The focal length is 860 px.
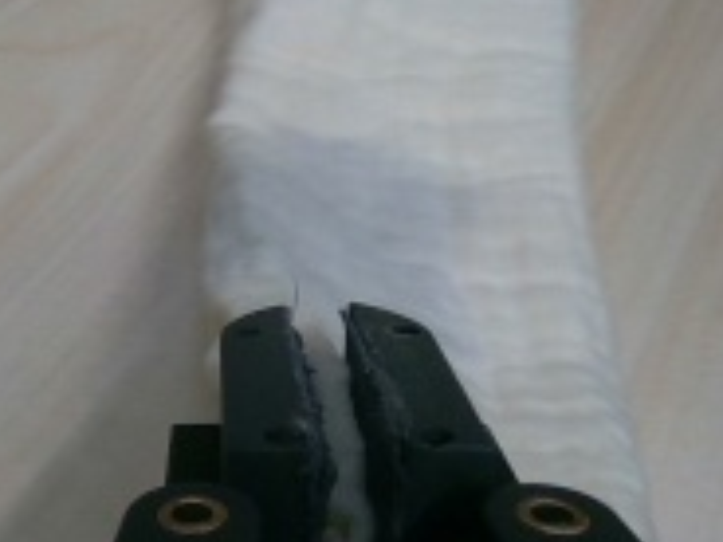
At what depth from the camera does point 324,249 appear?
16.5 centimetres

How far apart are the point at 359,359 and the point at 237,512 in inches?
1.22

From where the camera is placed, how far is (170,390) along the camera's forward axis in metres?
0.148

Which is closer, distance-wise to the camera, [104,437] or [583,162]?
[104,437]

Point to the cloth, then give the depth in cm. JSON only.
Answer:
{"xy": [406, 108], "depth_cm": 19.1}

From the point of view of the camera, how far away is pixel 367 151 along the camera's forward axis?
18.2 centimetres

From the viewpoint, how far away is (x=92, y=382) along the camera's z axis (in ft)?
0.477

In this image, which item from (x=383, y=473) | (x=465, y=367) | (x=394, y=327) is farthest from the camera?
(x=465, y=367)

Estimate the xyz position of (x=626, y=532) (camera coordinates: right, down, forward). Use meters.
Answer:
(0.022, 0.022, 0.073)

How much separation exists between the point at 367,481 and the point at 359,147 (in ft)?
0.342

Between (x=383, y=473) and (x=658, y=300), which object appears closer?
(x=383, y=473)

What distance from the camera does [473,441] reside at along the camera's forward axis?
0.264 ft

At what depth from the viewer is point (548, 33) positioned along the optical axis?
0.696 ft

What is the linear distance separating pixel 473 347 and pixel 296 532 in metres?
0.092

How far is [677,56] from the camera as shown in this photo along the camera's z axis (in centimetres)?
22.4

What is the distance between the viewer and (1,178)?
0.532ft

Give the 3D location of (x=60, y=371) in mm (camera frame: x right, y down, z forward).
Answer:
(-53, 18, 145)

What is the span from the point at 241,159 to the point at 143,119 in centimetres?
2.4
